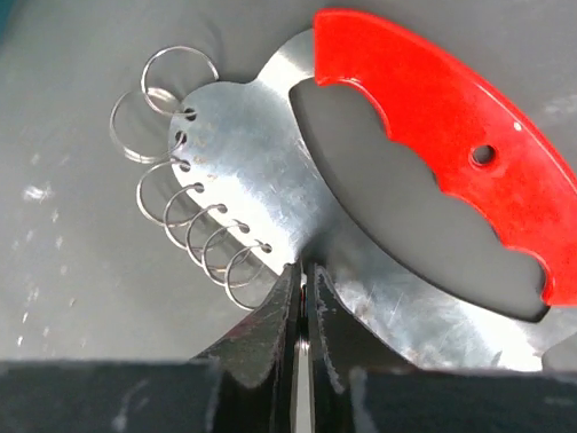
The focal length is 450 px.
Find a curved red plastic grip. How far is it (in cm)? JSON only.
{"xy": [437, 109], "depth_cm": 12.1}
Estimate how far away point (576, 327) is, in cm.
13.8
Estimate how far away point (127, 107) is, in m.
0.149
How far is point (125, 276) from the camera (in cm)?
17.7
